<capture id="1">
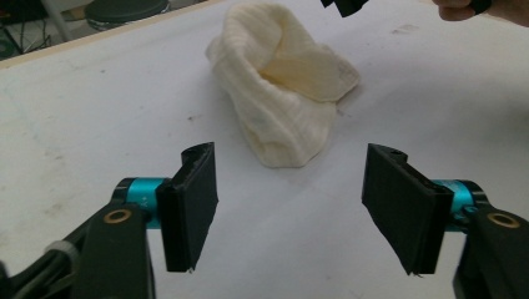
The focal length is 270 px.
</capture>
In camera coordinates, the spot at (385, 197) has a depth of 90 millimetres.
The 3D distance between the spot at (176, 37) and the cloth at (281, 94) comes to 258 millimetres.
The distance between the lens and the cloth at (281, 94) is 214 millimetres.
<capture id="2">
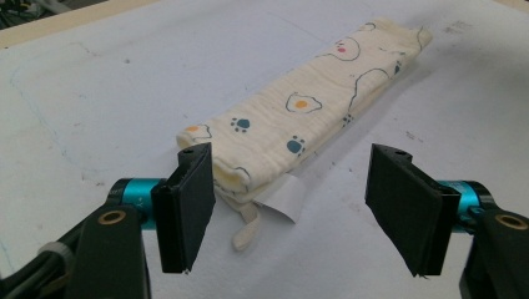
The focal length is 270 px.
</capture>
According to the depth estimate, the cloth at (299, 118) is 209 millimetres from the camera.
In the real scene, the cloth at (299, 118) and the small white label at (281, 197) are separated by 64 millimetres, point to point.
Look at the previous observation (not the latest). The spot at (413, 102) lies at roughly 281 millimetres from the camera.
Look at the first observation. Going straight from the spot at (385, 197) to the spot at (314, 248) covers 96 millimetres.
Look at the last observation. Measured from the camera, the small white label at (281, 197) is 187 millimetres away.
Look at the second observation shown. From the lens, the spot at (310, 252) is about 176 millimetres away.
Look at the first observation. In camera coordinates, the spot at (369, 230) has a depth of 182 millimetres.
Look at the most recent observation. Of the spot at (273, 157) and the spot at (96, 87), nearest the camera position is the spot at (273, 157).
